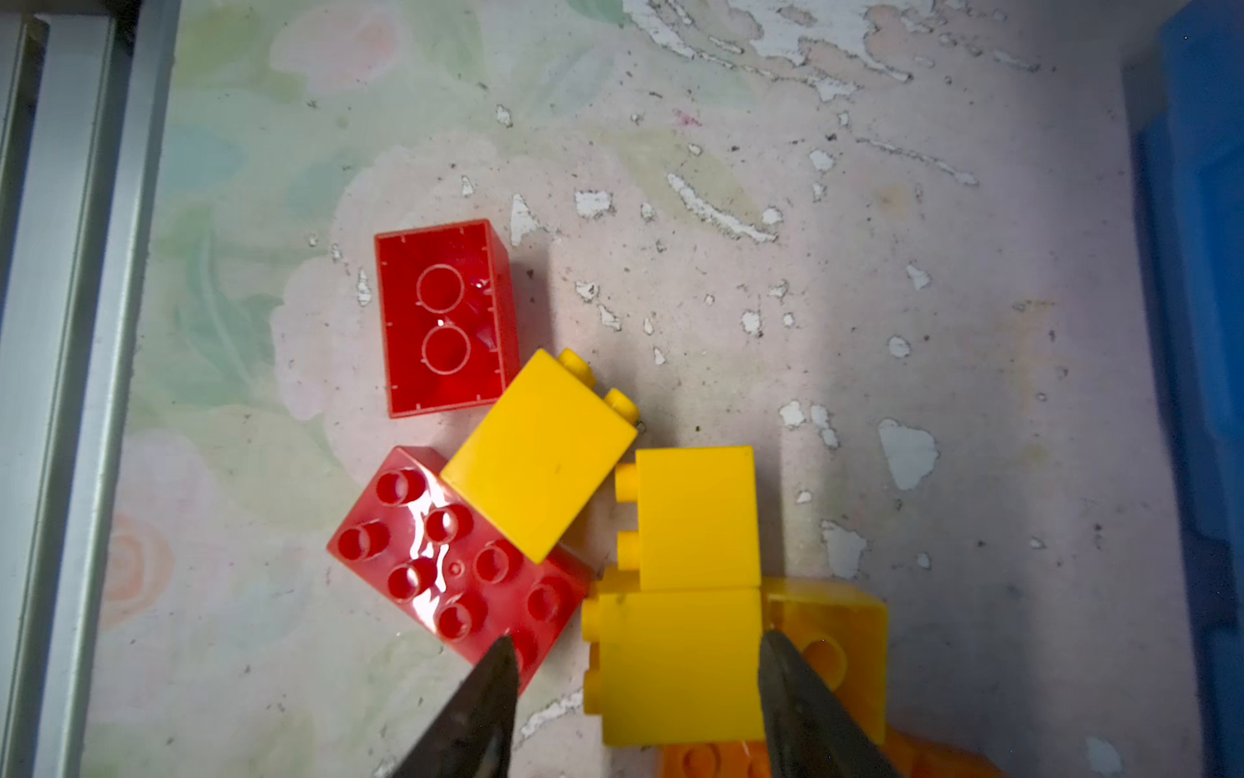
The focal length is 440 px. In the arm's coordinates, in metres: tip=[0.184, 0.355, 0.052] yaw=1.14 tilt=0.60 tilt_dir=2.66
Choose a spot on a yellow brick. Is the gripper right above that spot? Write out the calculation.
Yellow brick: pixel (674, 666)
Where the gripper would land: (626, 630)
Gap right in the picture ≈ 0.011 m
Gap up in the picture ≈ -0.008 m
Picture right, in the arm's axes = (cos(yaw), sin(yaw)) = (cos(1.14), sin(1.14)) = (0.418, 0.909)
Picture up, in the arm's axes = (-sin(yaw), cos(yaw)) = (-0.909, 0.418)
Move = gap right * picture right + gap up * picture up = 0.011 * (0.418, 0.909) + (-0.008) * (-0.909, 0.418) = (0.012, 0.007) m
New position = tip + move = (0.184, 0.355) + (0.012, 0.007) = (0.196, 0.362) m
Length of the move = sqrt(0.012^2 + 0.007^2) = 0.014 m
Lined up (within 0.02 m)? 0.014 < 0.02, so yes
